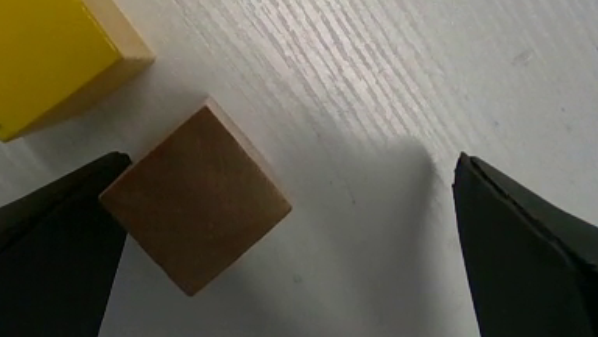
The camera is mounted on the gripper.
I'd like the distance from the camera to the plain brown cube near <200, 194>. Answer in centimeters.

10.4

Work out how far the gripper fingertips are from the yellow cube near <30, 41>. Answer in centimeters.

7.0

Tell me the sideways distance I'd have to cover to line up with the plain brown cube near <200, 194>. Answer in centimeters. Use signs: + is right.

-1.4

